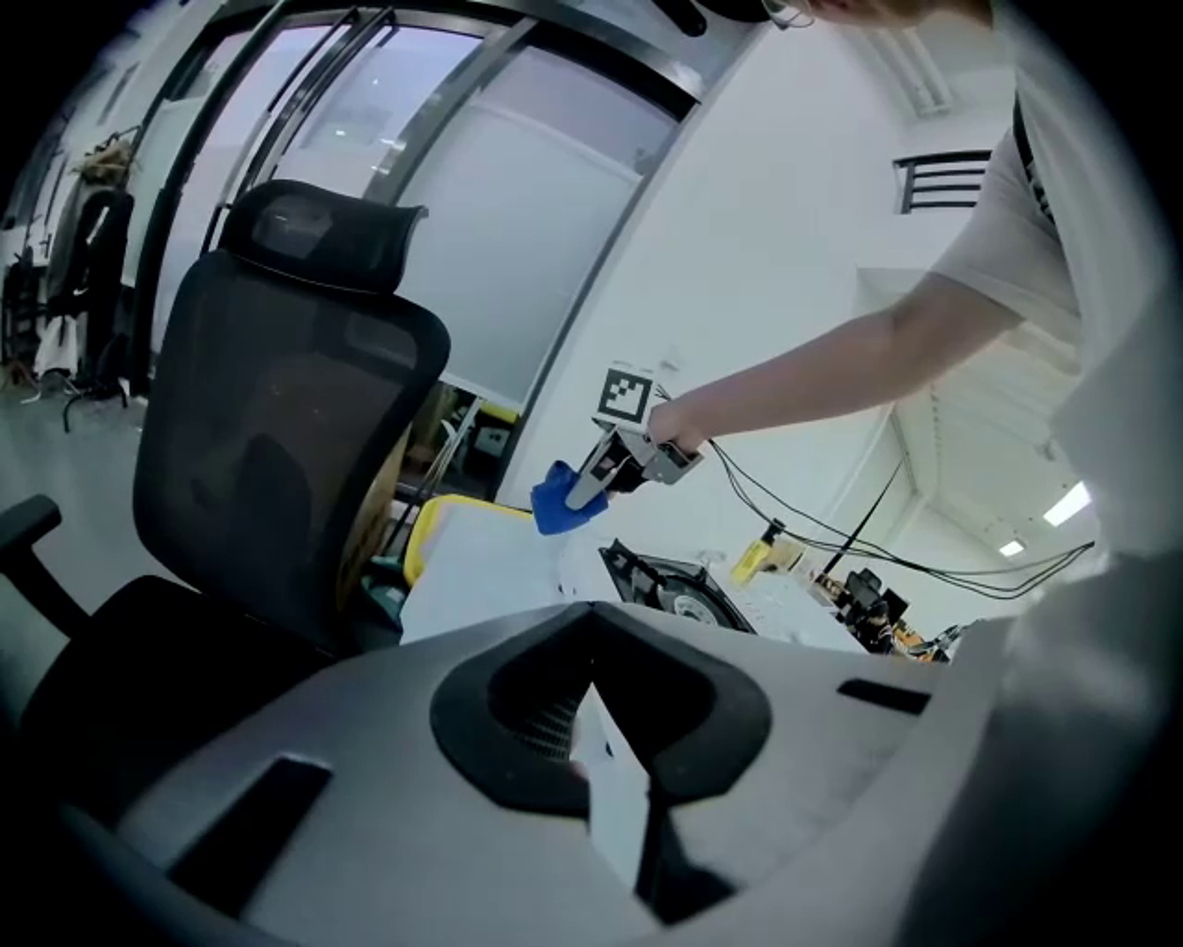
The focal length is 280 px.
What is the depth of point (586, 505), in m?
0.364
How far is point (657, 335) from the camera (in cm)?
95.2
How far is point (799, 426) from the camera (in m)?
1.324
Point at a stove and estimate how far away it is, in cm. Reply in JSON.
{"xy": [671, 587], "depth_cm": 34.2}
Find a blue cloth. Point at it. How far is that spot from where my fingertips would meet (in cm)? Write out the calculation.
Where the fingertips would meet: at (607, 597), depth: about 11.0 cm
Blue cloth: at (548, 498), depth: about 36.7 cm
Forward = object depth - fingertip depth = 36.7 - 11.0 = 25.7 cm
Right of the fingertips: about -6.2 cm
Down from the fingertips: about -1.5 cm
Distance = sqrt(forward^2 + right^2 + down^2) = sqrt(25.7^2 + (-6.2)^2 + (-1.5)^2) = 26.5 cm
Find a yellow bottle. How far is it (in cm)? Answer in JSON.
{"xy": [753, 557], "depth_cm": 53.5}
